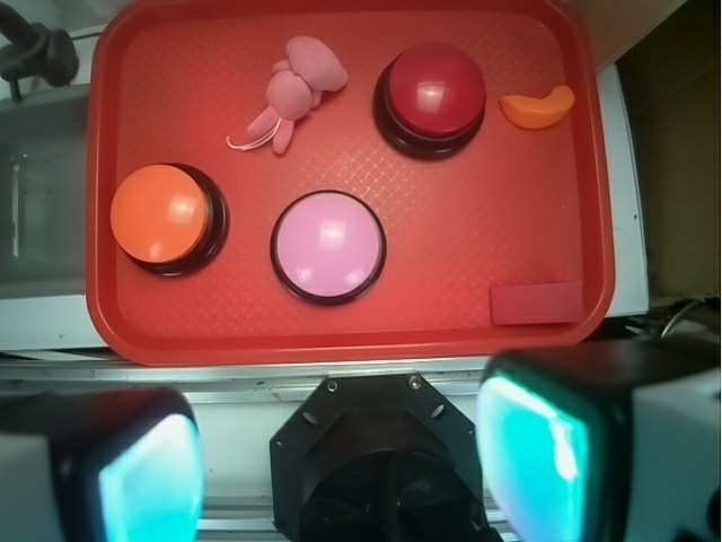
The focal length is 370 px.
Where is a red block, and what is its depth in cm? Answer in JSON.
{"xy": [538, 304], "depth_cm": 28.5}
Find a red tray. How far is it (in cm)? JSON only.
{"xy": [451, 295], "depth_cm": 29.2}
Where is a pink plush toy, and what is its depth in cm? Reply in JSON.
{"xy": [297, 89], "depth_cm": 27.0}
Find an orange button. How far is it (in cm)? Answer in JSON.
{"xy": [160, 215], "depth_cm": 25.7}
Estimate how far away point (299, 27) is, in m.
0.306
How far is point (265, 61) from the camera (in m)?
0.304
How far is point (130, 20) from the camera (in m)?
0.299
